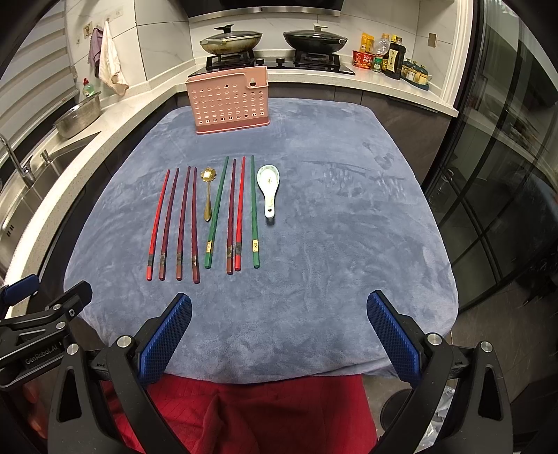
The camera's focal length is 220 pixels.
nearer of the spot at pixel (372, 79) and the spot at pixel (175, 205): spot at pixel (175, 205)
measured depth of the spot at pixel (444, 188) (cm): 102.4
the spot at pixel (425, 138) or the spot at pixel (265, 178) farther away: spot at pixel (425, 138)
